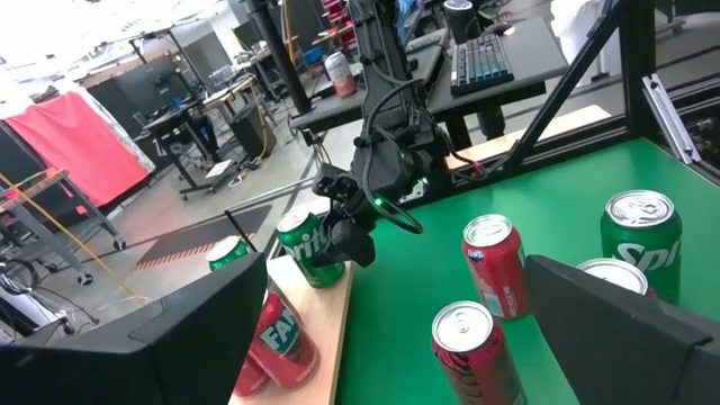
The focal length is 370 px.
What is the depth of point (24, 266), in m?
2.800
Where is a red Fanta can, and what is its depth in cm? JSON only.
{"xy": [470, 350], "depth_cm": 30.0}
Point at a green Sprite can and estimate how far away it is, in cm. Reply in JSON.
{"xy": [641, 225], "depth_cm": 32.7}
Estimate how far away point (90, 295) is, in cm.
322.8
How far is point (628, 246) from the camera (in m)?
0.342
